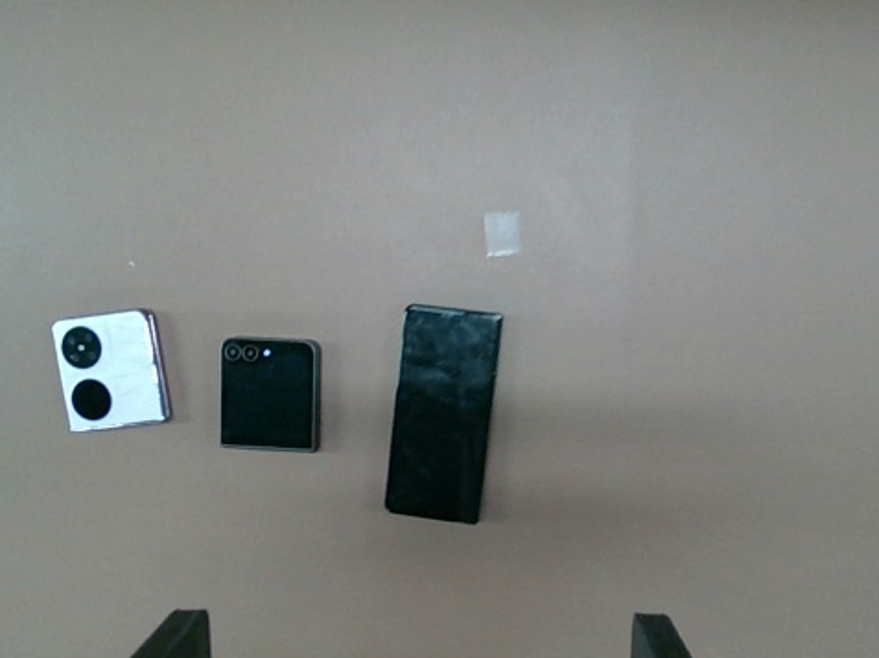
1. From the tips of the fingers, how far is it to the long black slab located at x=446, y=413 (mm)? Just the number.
361
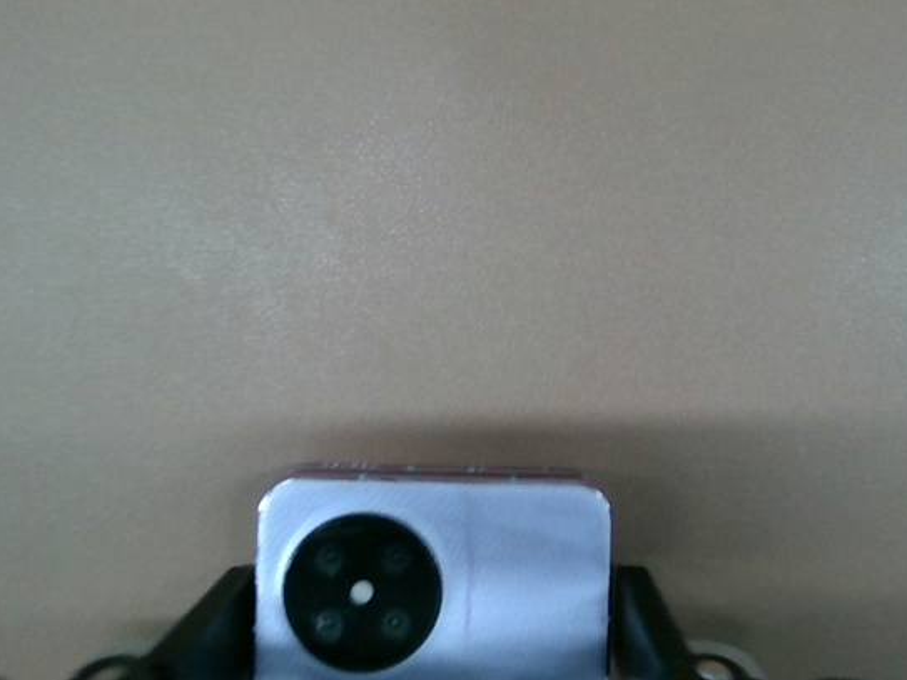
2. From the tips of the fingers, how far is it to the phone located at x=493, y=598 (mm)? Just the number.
37
